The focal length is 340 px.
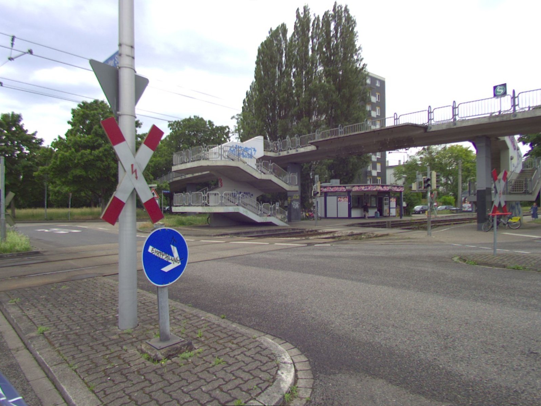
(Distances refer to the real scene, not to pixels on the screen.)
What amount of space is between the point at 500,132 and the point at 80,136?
3638 cm

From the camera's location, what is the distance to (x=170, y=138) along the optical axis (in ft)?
168

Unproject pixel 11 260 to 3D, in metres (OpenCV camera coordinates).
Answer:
(-6.47, 1.38, 8.15)

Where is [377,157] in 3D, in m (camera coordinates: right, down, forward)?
(22.57, -9.36, 72.32)

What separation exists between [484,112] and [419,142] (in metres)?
4.98

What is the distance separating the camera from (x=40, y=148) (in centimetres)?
3438

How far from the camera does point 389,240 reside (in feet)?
44.1

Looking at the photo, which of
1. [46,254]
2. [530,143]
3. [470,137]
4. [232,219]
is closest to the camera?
[46,254]

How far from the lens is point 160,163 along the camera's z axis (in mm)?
58350

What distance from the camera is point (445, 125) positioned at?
62.5ft

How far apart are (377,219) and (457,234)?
1522cm

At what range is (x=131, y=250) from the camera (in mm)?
10252

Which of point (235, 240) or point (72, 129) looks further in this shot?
point (72, 129)

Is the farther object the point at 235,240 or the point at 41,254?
the point at 235,240

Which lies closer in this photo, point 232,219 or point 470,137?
point 470,137

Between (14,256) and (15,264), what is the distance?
1.46 m

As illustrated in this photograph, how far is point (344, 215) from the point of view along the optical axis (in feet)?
107

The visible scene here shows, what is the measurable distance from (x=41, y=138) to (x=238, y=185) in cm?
2836

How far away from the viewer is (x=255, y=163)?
86.6 ft

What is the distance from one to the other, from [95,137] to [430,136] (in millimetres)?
31809

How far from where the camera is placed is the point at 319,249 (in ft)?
32.6

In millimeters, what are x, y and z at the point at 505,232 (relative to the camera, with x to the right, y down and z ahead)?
(10832, 1325, 16101)

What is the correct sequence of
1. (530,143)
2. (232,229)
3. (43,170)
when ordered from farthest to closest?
(43,170) → (530,143) → (232,229)
